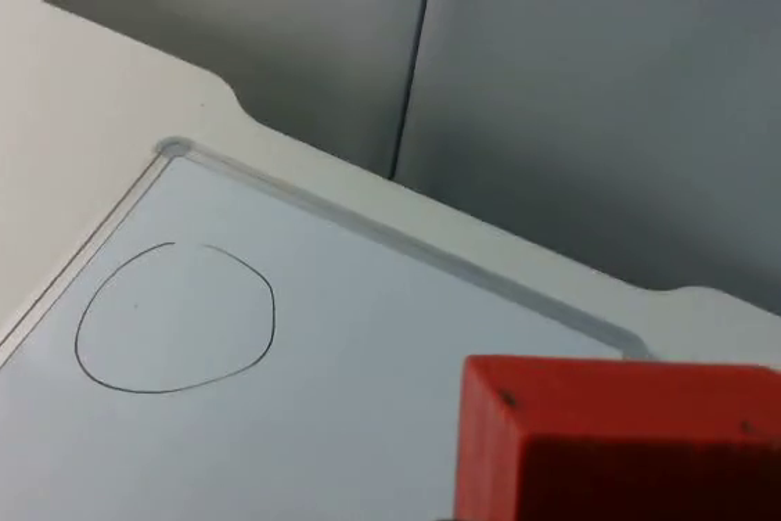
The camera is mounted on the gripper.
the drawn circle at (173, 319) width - 13 cm
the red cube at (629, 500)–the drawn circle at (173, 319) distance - 50 cm
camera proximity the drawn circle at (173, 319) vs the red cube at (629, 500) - The red cube
